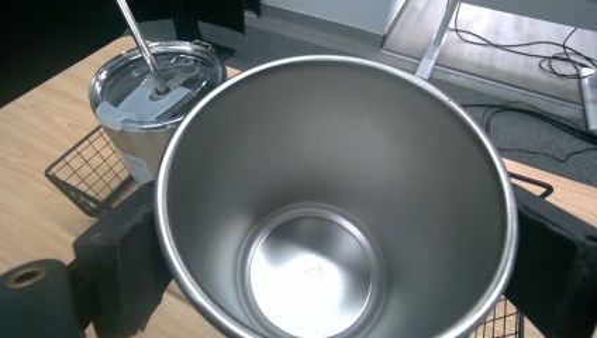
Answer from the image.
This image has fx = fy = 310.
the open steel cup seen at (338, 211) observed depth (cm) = 11.7
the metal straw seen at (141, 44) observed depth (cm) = 18.9
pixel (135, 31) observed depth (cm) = 18.8
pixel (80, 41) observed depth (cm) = 96.4
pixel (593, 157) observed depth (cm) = 128.0
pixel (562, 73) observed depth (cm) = 162.4
